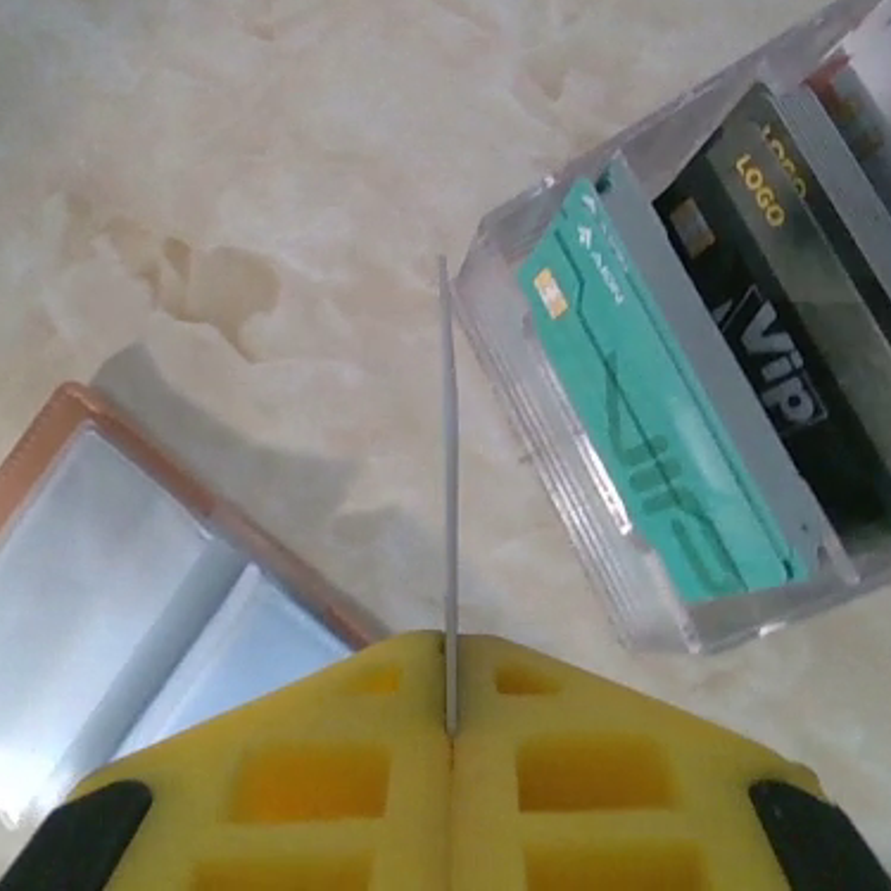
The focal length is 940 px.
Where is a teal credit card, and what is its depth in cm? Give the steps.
Position in the image: (683, 481)
Endpoints: (544, 236), (746, 592)
Span in the image = sqrt((746 - 544)^2 + (592 - 236)^2) = 409 px
Actual span: about 8.6 cm
Depth = focal length * actual span / span in the image = 940 * 8.6 / 409 = 19.8 cm
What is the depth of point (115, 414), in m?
0.27
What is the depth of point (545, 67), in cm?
25.5
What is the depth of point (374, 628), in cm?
24.7
